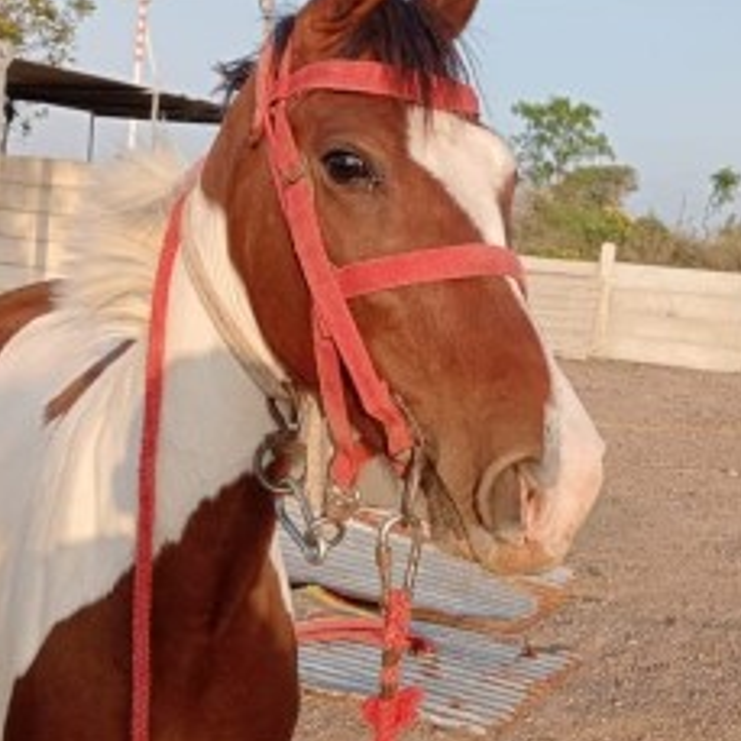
<question>In this picture, how far from the camera is the red halter?</question>
<answer>Roughly 5.6 ft from the viewpoint.</answer>
<question>Does the red halter have a width larger than 0.44 ft?</question>
<answer>Yes.</answer>
